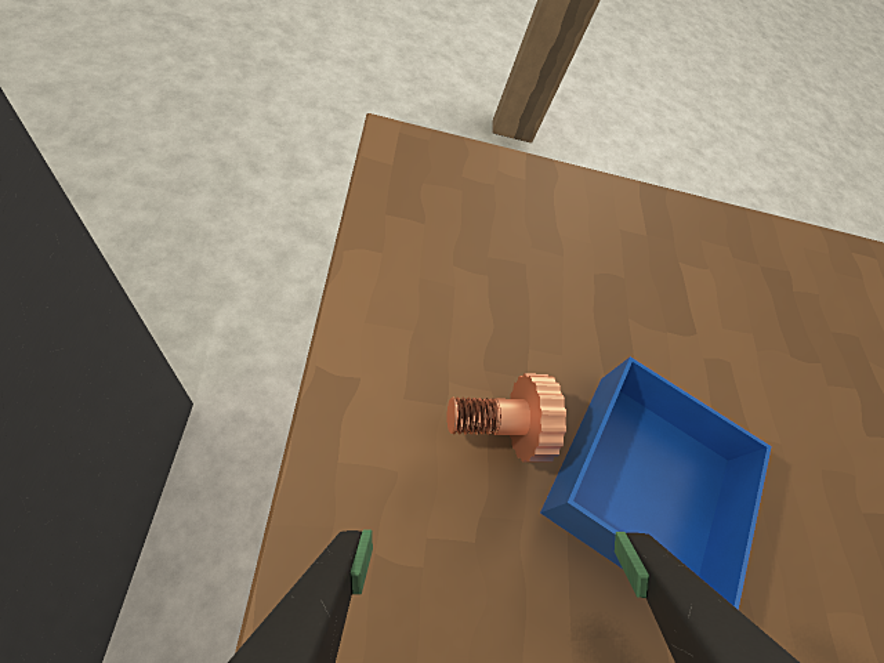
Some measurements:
<question>Before grasping the surface at (618, 568), what lateral and vertical alignment move is needed?</question>
<answer>3.1 in right; 4.0 in down</answer>
<question>Required end-effector translation to the surface at (539, 626)?</question>
<answer>1.3 in right; 4.5 in down; 3.8 in forward</answer>
<question>For alignment with the surface at (424, 238), how should the TCP move sideways and vertically in the tool frame?</question>
<answer>1.2 in left; 2.8 in up</answer>
<question>How far does the arm still need to advance before the fingertips are even with the tray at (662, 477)?</question>
<answer>6.3 in</answer>
